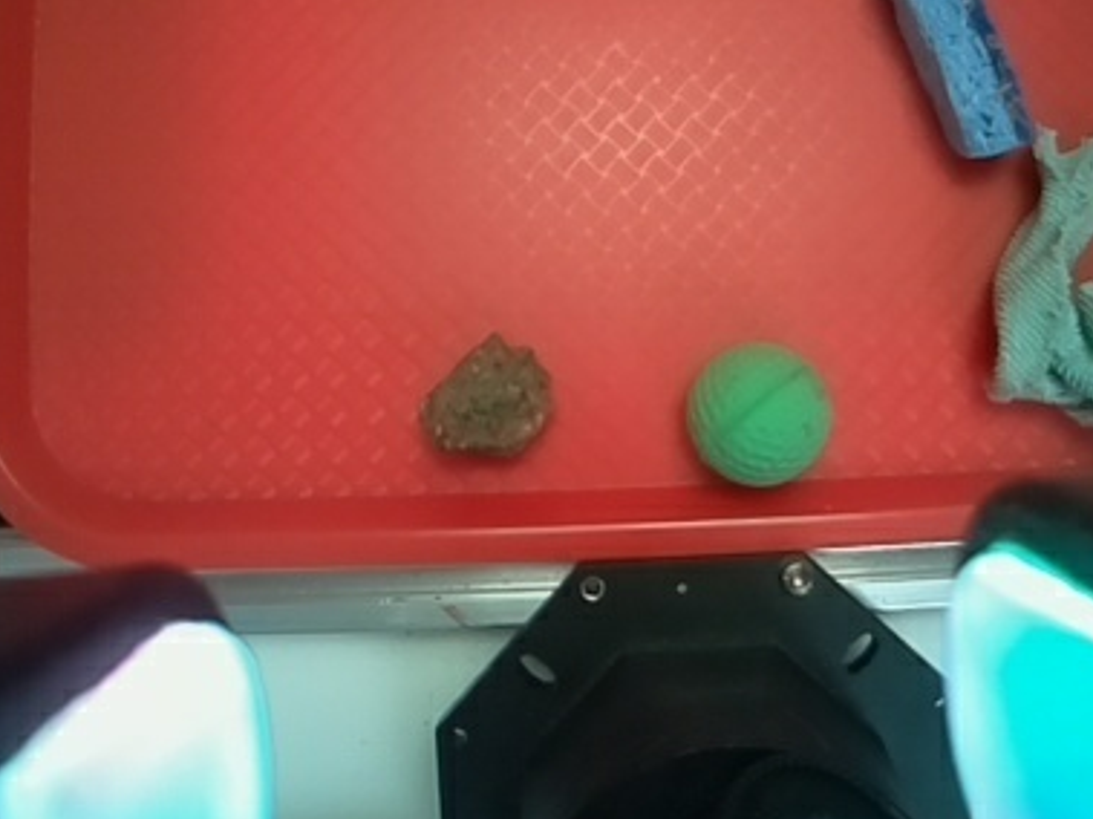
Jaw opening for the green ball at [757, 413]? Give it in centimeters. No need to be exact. Just about 4 centimeters.
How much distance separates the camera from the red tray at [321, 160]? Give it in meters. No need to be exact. 0.30 meters or so.
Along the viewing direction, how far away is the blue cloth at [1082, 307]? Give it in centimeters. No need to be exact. 28 centimeters from the camera.
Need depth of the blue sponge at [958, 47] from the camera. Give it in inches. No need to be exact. It's roughly 11 inches from the lens.
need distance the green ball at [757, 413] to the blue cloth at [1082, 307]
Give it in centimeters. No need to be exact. About 11 centimeters.
